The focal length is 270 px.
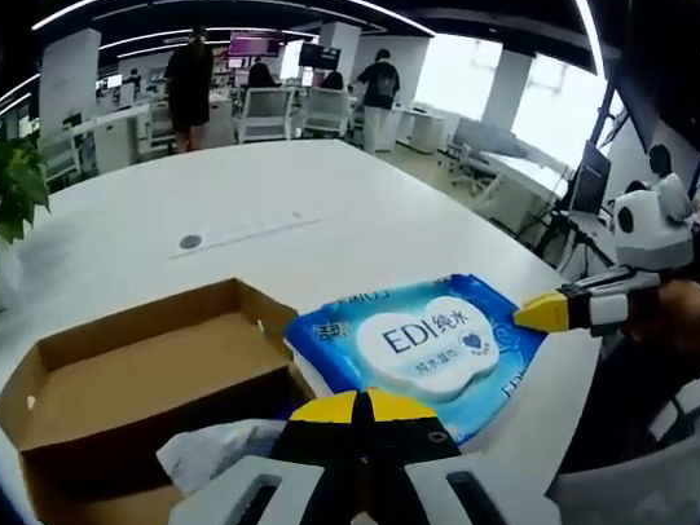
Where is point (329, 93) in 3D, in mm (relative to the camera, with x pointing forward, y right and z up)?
(2744, -263, 1958)

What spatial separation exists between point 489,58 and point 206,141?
477.9 centimetres

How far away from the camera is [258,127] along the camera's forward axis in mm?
2203

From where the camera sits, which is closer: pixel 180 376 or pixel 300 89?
pixel 180 376

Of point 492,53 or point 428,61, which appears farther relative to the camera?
point 428,61

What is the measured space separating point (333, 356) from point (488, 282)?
16.19 inches

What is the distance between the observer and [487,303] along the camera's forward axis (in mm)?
205

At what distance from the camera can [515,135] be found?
3.491 metres

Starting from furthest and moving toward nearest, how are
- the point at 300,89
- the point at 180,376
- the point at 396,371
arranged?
the point at 300,89, the point at 180,376, the point at 396,371

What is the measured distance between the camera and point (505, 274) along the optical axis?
488 mm

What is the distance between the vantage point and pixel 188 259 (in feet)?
1.240

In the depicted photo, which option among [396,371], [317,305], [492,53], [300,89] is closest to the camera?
[396,371]

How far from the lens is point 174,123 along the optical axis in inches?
78.04

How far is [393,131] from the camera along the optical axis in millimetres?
3899

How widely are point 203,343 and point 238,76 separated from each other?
10.908 feet

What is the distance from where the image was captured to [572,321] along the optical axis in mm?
148

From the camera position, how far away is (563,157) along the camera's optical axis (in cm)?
311.8

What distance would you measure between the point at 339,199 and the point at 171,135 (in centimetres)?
265.6

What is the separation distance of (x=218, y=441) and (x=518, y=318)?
0.232m

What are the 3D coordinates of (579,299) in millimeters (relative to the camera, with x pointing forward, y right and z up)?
(146, 165, -25)

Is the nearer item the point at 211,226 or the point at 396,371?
the point at 396,371

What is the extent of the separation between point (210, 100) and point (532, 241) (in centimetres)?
370.8

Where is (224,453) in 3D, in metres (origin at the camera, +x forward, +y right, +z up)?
(0.125, -0.080, -0.116)
